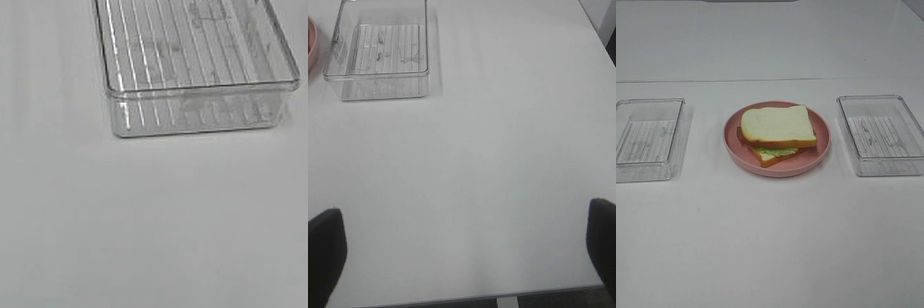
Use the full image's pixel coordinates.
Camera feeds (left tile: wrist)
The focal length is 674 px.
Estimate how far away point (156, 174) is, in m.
0.464
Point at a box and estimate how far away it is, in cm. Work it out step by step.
Position in the image: (188, 27)
Edge pixels: (100, 42), (276, 17)
Apparent size = sqrt((276 - 100)**2 + (42 - 17)**2) = 178 px
Real size ~ 14.2 cm
Depth = focal length * real size / apparent size = 674 * 14.2 / 178 = 53.8 cm
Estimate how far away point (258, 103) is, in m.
0.476
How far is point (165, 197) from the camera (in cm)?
45.2
